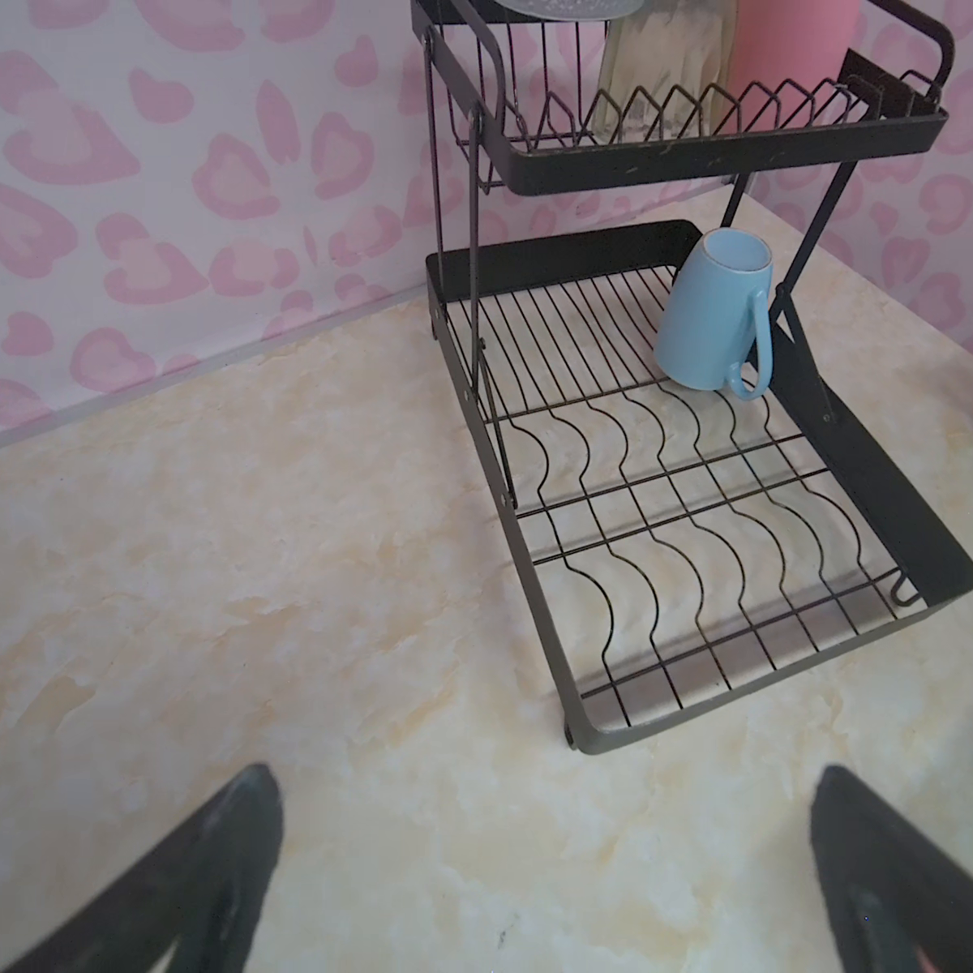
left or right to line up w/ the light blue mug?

Right

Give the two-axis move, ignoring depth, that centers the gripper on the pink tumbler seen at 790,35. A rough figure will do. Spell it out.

Right by one hundred forty-five millimetres and up by one hundred sixty-four millimetres

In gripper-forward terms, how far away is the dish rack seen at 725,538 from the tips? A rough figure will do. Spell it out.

Two hundred eighty-eight millimetres

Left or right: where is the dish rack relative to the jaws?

Right

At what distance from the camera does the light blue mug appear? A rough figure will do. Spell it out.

Four hundred forty-one millimetres

